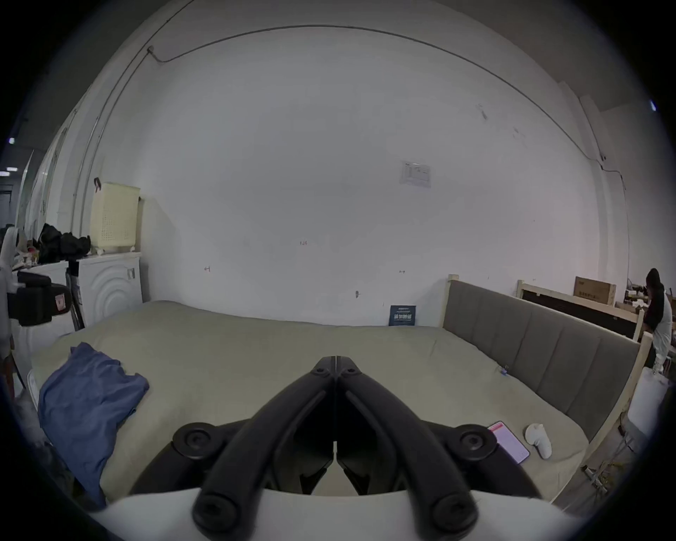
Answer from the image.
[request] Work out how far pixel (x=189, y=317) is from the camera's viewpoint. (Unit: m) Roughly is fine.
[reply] Roughly 0.93 m.
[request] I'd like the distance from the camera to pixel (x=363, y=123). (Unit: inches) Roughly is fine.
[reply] 42 in from the camera.
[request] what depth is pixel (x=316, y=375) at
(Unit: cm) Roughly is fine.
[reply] Pixel (x=316, y=375) sits about 9 cm away.
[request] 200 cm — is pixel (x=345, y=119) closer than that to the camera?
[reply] Yes
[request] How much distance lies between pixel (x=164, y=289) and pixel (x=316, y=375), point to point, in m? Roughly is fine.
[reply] 1.64 m
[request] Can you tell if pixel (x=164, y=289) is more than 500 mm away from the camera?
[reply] Yes
